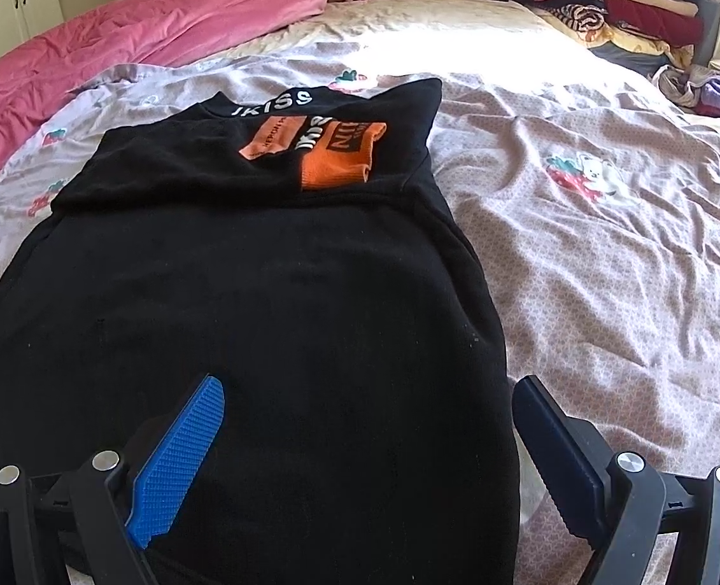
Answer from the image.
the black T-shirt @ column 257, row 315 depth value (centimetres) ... 20.9
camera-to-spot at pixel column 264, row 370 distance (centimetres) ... 18.6
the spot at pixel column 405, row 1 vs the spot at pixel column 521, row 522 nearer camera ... spot at pixel column 521, row 522
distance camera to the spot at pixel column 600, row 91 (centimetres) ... 40.8
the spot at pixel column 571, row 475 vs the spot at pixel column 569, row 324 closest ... spot at pixel column 571, row 475
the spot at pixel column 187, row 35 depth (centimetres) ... 74.0
